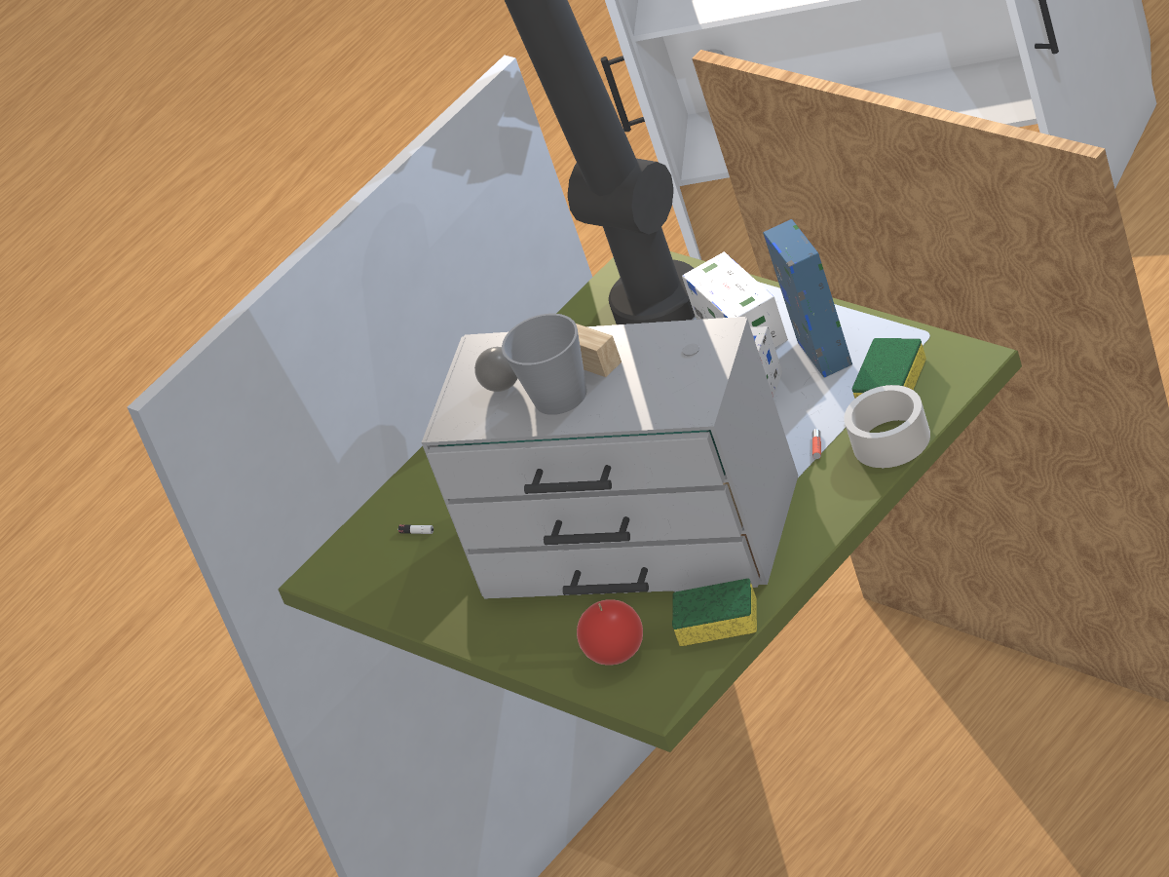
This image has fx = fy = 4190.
- In this picture, how far from the camera is the battery @ x=816, y=443? (Unit: metres) Round it. Leave out the unit.
= 5.0
- How do the point at x=734, y=302 and the point at x=285, y=199 compare, which is closer to the camera?
= point at x=734, y=302
- How much is the distance from the sponge @ x=714, y=612 to the battery @ x=816, y=443? (Unit: metres) Round it. Leave out the unit.
= 0.3
- Estimate the distance that separates the ball @ x=494, y=370 and the box @ x=808, y=298. (Unit: metres) Round it. Leave out the unit.
= 0.4
